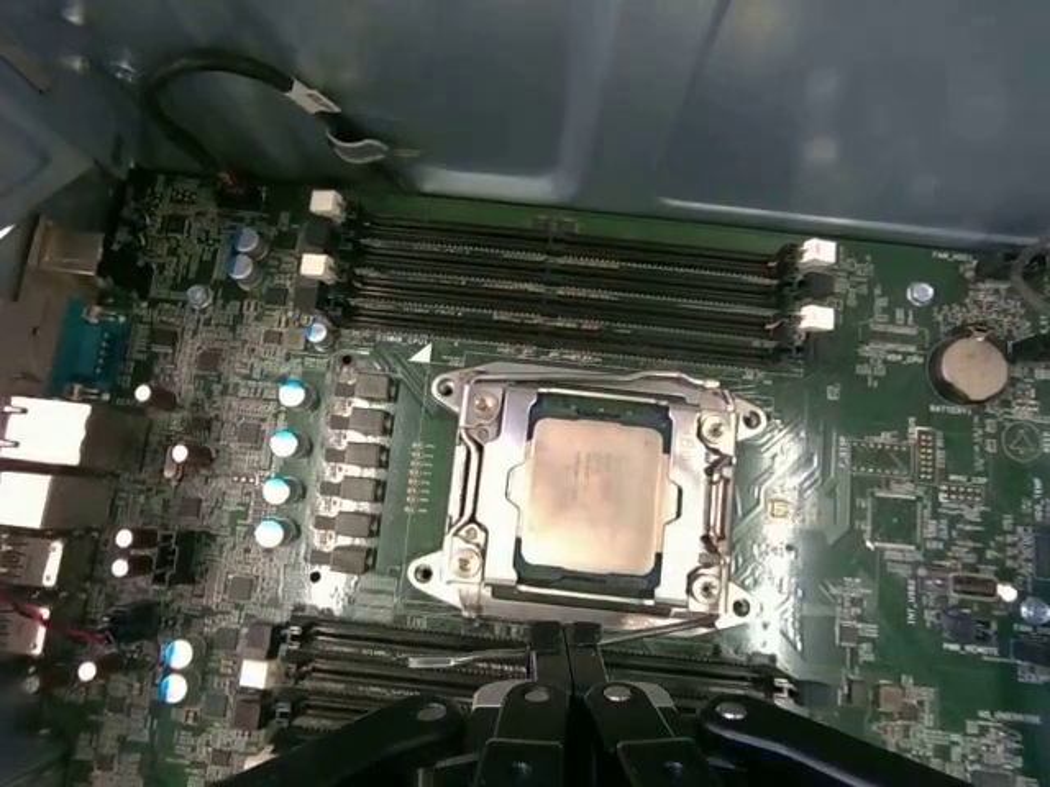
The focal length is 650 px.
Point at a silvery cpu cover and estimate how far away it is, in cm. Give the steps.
Pixel: (488, 491)
Opposite edges: (451, 486), (728, 507)
Span in pixels = √((728 − 451)² + (507 − 486)²) = 278 px
Physical span ≈ 8.1 cm
Depth = focal length × physical span ÷ span in pixels = 650 × 8.1 ÷ 278 = 18.9 cm
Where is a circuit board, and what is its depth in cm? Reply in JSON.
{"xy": [888, 491], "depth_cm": 19.6}
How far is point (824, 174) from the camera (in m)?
0.179
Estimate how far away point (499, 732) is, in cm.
9.9
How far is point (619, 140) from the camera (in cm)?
17.3
